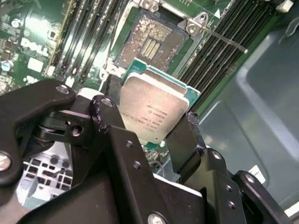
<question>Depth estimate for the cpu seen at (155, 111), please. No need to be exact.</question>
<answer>0.15 metres</answer>
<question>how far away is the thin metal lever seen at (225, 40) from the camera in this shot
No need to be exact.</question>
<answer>0.24 metres</answer>
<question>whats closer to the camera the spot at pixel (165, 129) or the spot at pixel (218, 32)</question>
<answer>The spot at pixel (165, 129)</answer>
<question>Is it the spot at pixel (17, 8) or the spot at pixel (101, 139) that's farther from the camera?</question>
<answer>The spot at pixel (17, 8)</answer>
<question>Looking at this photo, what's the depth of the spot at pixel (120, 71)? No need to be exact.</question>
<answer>0.24 metres</answer>
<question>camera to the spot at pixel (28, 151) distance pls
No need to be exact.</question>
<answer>0.09 metres</answer>
